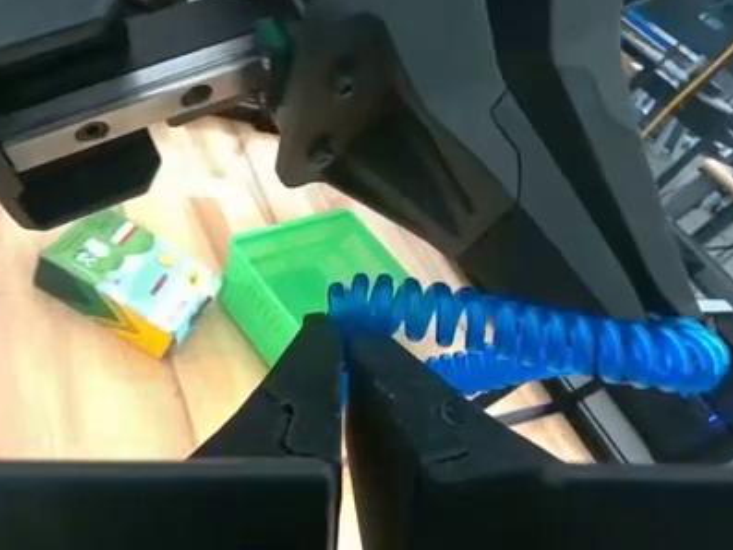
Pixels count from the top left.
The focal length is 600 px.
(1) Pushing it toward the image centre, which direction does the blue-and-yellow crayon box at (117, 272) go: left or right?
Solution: right
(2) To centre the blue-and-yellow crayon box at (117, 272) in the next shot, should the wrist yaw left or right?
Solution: left
